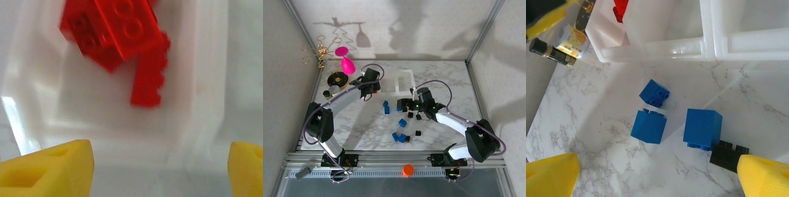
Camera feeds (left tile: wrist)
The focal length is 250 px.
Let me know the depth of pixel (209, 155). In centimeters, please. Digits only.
18.6
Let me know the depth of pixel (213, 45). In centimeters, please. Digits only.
15.9
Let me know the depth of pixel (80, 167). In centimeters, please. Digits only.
8.7
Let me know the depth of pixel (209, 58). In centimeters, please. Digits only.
15.8
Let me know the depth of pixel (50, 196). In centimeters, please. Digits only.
6.7
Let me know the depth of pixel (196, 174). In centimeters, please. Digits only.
22.8
